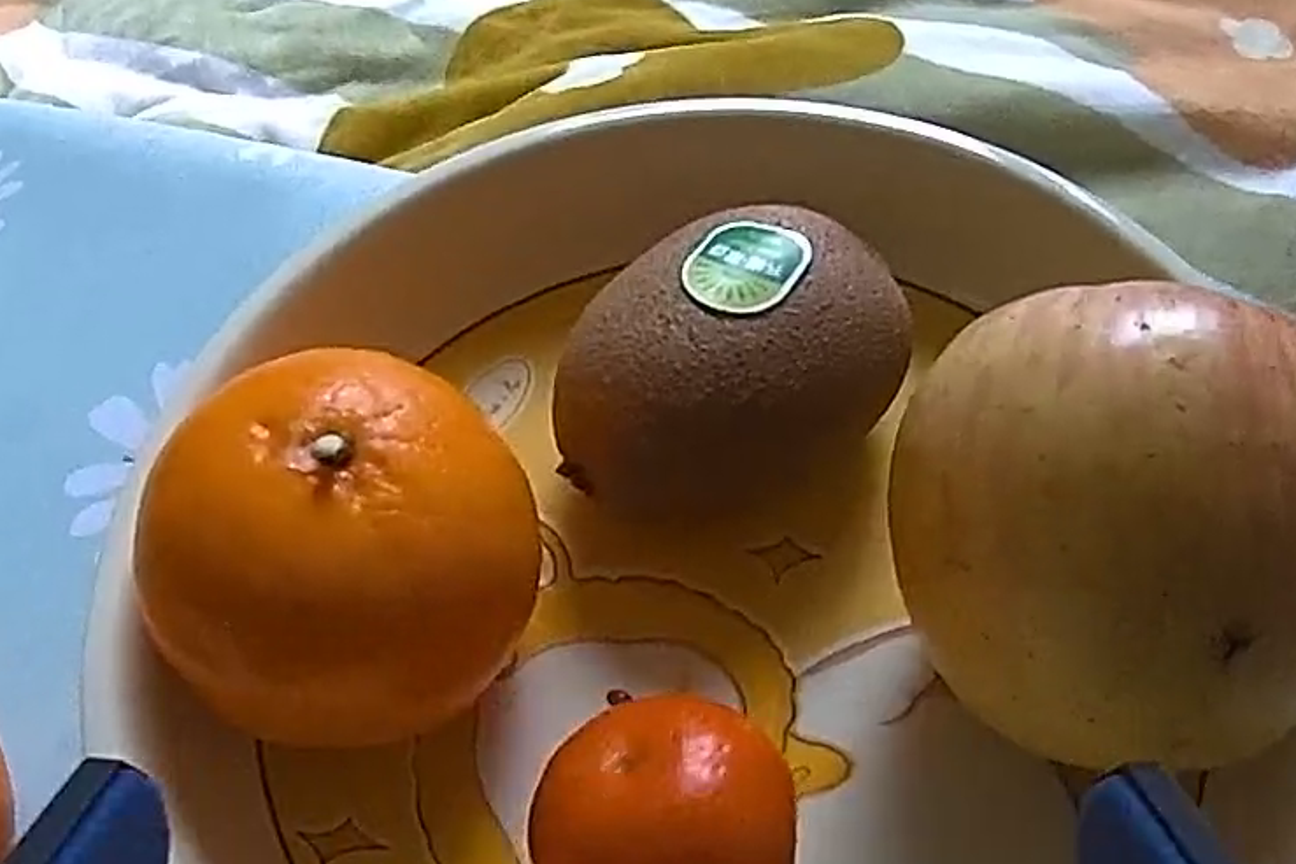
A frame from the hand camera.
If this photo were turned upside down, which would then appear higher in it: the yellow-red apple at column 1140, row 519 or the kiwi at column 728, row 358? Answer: the yellow-red apple
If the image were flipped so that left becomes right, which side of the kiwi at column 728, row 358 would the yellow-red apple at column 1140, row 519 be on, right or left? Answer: left
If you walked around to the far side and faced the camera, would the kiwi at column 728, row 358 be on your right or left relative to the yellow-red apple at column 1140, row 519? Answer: right
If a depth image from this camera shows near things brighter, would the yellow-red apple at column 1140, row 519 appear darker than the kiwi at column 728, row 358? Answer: no
